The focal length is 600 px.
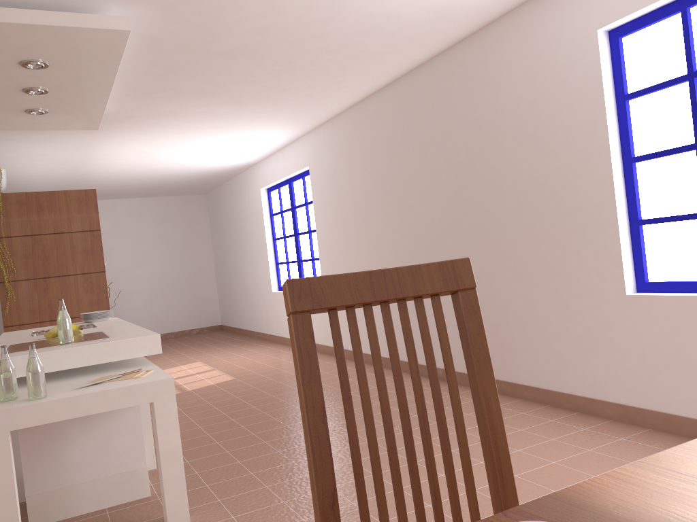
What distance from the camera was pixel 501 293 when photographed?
4.14 m

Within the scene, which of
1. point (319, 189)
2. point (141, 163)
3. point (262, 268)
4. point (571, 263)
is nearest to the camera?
point (571, 263)

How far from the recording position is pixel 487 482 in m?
2.72

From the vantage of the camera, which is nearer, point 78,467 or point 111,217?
point 78,467

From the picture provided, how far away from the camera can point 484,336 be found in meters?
1.03

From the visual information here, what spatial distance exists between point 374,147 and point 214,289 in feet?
20.8

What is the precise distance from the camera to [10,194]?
5462mm

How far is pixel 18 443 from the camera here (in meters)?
3.15

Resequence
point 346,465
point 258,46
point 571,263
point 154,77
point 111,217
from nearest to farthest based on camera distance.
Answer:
point 346,465 < point 571,263 < point 258,46 < point 154,77 < point 111,217

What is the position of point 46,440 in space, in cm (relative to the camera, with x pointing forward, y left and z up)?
(283, 141, -84)

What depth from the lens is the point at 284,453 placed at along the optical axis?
347cm

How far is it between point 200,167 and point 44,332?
4.29 metres

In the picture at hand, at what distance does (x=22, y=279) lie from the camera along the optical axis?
5.47 metres

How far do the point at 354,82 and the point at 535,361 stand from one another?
2.63 m

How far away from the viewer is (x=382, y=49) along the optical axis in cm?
422

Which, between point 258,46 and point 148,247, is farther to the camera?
point 148,247

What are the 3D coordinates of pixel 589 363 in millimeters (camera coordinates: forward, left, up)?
(3520, -1407, -597)

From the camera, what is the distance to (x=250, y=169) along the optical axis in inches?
339

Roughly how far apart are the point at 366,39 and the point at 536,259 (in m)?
1.81

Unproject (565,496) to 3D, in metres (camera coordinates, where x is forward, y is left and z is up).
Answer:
(0.80, -0.29, -0.31)

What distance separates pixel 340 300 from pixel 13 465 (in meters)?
2.05

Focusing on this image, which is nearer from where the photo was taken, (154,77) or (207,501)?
(207,501)

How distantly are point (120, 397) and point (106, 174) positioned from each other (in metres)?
5.99
